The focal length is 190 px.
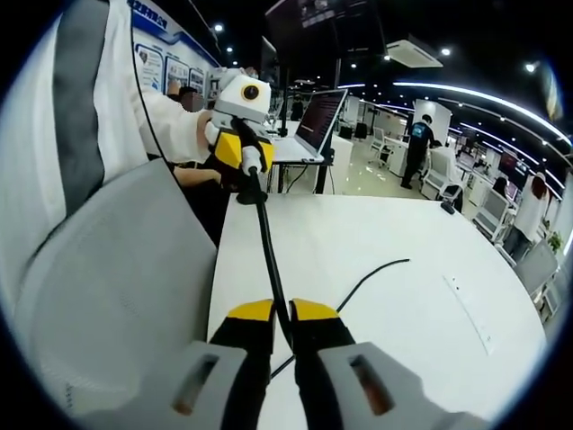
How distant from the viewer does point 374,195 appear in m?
2.568

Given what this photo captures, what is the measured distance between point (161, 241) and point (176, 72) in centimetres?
298.3

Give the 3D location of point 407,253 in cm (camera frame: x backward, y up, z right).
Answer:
(-45.0, -10.8, 34.4)

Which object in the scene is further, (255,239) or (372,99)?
(372,99)

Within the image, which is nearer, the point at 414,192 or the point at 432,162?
the point at 432,162

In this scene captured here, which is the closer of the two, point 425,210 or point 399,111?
point 425,210

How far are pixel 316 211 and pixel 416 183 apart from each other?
12.334ft

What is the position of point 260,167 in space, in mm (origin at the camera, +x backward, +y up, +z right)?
(-181, 46, -26)

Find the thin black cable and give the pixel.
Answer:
(265, 242)

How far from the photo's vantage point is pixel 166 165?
0.294 m

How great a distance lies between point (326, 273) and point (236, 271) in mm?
187

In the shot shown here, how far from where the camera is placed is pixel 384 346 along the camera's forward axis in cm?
23.4

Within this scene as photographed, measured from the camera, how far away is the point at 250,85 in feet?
0.718

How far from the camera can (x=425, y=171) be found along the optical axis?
2.656 m

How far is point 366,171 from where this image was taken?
3.572 meters

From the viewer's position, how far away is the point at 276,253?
423mm

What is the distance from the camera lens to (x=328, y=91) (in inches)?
23.01

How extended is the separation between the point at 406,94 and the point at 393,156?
9.228 feet
